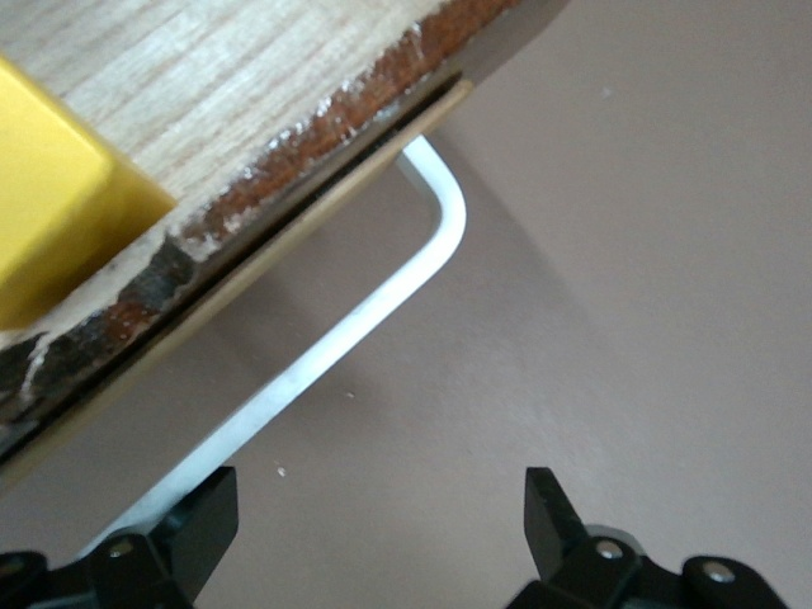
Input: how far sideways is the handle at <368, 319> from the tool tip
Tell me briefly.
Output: Just about 0.1 cm left.
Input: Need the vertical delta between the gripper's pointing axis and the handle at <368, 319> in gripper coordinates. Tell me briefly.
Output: Roughly 6.2 cm up.
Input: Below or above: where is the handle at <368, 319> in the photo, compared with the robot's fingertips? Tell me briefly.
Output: The handle at <368, 319> appears above the robot's fingertips in the photo.
